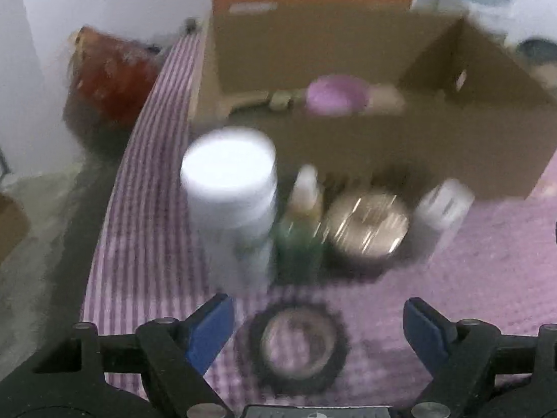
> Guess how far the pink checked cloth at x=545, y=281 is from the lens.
About 29.6 cm.
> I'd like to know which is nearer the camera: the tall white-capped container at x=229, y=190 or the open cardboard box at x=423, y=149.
The tall white-capped container is in front.
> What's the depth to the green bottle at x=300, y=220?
22.6 cm from the camera.
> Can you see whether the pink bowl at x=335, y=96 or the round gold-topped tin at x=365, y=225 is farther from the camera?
The pink bowl is deeper.
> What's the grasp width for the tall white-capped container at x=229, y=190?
5.2 cm
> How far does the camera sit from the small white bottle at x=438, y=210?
It's roughly 27.9 cm from the lens.
